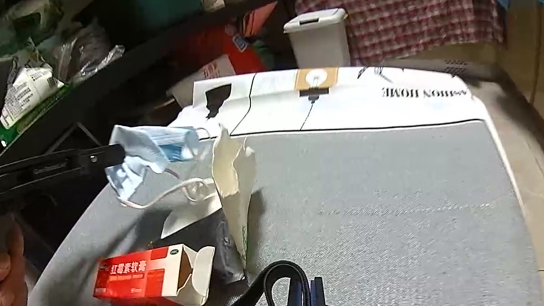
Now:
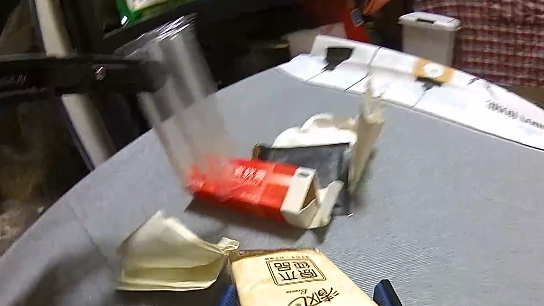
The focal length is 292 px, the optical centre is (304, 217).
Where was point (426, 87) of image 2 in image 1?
[312, 99]
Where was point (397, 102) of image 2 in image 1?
[283, 128]
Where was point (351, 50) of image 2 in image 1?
[229, 86]
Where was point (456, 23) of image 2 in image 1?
[340, 12]
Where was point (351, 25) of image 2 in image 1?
[236, 52]
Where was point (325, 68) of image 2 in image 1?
[208, 115]
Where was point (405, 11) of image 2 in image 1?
[289, 18]
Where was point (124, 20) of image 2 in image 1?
[3, 141]
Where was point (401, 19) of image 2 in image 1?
[285, 28]
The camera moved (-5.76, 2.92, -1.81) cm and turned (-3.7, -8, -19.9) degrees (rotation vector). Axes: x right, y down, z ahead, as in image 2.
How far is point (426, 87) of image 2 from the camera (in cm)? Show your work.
Match in image 1: (312, 99)
Lens distortion: too large to triangulate
Depth by eye ≈ 35.6 cm
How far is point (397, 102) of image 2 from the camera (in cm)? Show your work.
Match in image 1: (283, 128)
Lens distortion: too large to triangulate
Depth by eye ≈ 33.8 cm
